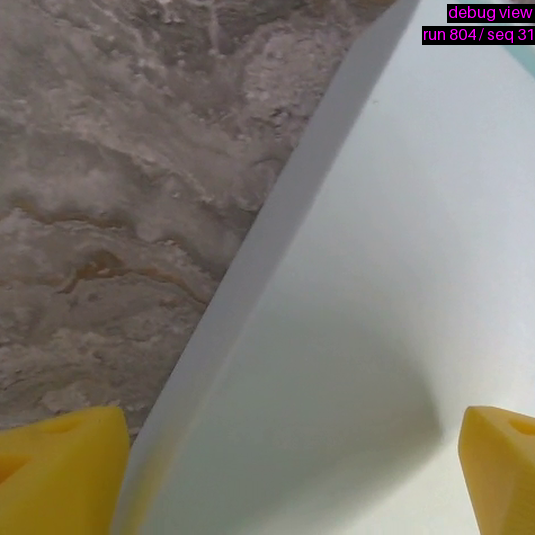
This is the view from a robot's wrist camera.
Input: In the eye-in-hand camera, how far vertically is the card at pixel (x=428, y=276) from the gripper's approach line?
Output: 2.7 cm up
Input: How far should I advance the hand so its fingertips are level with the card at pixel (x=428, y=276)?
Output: Approximately 1.9 cm
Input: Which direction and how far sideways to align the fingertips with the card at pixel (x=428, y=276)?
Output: 3.0 cm to the right
